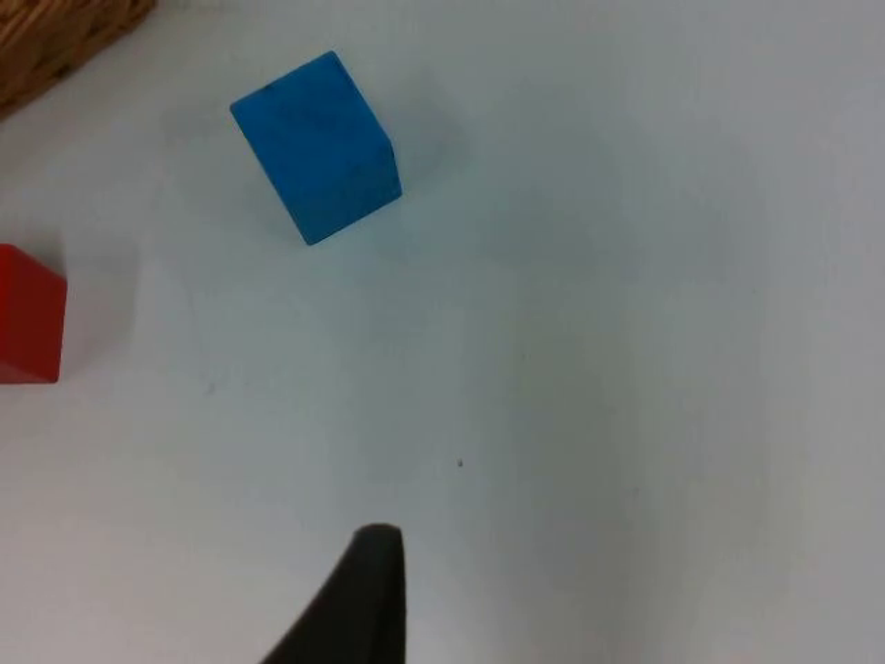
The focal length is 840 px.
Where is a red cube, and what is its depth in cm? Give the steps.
Location: (26, 334)
Edges: (33, 255), (33, 383)
Size in the image = 383 - 255 = 128 px
Physical size ~ 5.4 cm
Distance from the camera = focal length * physical size / size in the image = 840 * 5.4 / 128 = 35.4 cm
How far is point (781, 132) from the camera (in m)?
0.388
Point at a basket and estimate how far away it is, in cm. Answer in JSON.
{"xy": [57, 43], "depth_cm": 37.6}
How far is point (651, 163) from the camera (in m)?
0.387
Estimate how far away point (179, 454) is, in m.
0.362
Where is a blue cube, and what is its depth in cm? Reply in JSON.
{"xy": [320, 145], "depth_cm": 34.2}
